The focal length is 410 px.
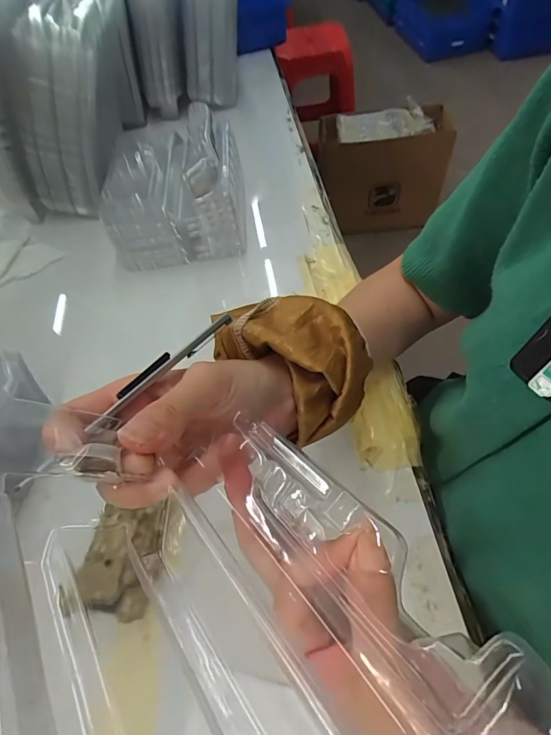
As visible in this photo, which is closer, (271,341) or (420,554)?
(271,341)

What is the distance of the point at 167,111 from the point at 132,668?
740 millimetres

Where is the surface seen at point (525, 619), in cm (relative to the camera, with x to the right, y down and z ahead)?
(12.6, 12.7, 20.6)

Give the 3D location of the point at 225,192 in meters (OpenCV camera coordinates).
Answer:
(-0.051, -0.178, 0.417)

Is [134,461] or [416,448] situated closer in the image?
[134,461]

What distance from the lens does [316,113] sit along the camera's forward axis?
5.855 feet

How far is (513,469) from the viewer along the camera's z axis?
8.13 inches

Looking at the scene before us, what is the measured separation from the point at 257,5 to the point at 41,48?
479 millimetres

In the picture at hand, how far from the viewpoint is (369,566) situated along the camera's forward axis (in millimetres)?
154

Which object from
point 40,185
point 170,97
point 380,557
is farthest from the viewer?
point 170,97

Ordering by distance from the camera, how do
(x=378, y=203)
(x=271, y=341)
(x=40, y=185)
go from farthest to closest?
(x=378, y=203) → (x=40, y=185) → (x=271, y=341)

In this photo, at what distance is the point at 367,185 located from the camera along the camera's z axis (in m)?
1.36

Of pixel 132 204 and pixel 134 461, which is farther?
pixel 132 204

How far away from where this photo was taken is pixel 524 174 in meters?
0.22

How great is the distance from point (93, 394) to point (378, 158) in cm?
136.4

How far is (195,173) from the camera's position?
409 millimetres

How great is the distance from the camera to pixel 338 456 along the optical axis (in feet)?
1.09

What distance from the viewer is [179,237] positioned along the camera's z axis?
450mm

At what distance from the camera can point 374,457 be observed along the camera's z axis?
329 mm

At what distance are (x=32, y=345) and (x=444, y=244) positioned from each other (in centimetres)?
52.1

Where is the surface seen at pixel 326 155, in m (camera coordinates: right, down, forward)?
(0.168, -0.704, 1.352)

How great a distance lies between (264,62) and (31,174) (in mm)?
537

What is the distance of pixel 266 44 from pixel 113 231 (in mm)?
620
